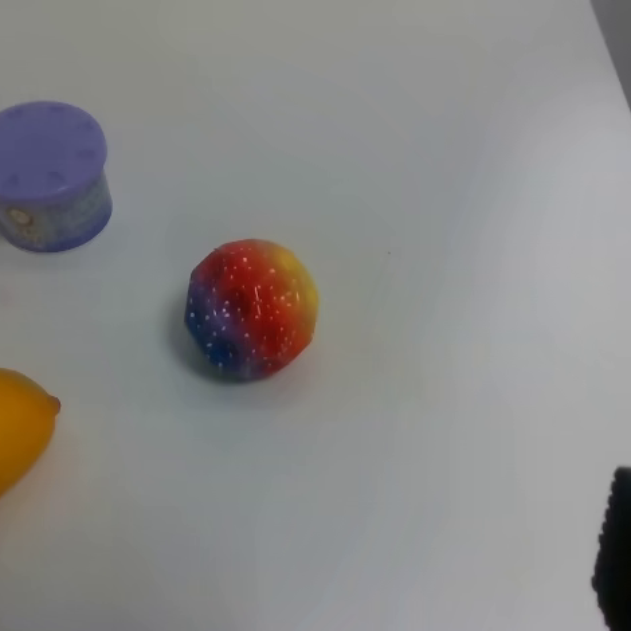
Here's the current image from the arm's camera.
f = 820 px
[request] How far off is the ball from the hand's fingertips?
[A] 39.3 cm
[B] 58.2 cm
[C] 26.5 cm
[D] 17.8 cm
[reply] C
